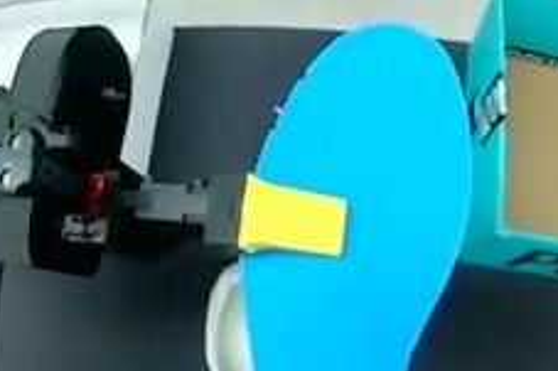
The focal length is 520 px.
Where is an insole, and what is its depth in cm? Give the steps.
Location: (372, 131)
Opposite edges: (246, 304), (423, 328)
Span in pixels = sqrt((423 - 246)^2 + (328 - 304)^2) = 179 px
Physical span ≈ 7.0 cm
Depth = focal length * physical span / span in pixels = 520 * 7.0 / 179 = 20.3 cm
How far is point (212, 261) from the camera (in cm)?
59.9
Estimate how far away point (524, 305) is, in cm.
57.2
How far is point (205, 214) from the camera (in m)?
0.186
